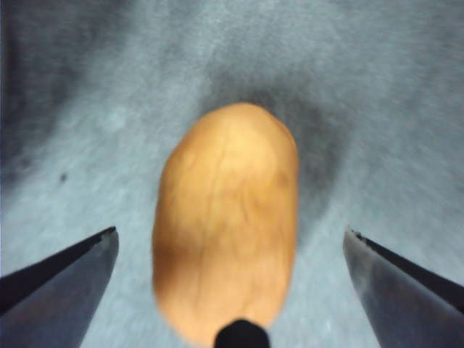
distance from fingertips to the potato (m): 0.029
